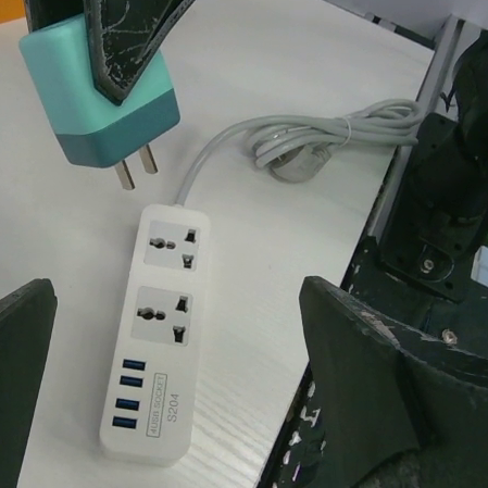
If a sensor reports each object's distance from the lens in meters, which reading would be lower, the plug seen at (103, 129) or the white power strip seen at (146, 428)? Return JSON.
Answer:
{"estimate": "the plug"}
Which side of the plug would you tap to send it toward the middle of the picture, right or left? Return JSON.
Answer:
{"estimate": "left"}
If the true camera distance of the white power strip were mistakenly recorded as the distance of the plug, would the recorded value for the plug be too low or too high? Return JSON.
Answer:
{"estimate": "too high"}
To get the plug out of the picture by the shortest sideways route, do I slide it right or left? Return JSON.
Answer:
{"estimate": "left"}
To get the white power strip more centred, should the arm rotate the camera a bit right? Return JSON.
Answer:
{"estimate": "no"}
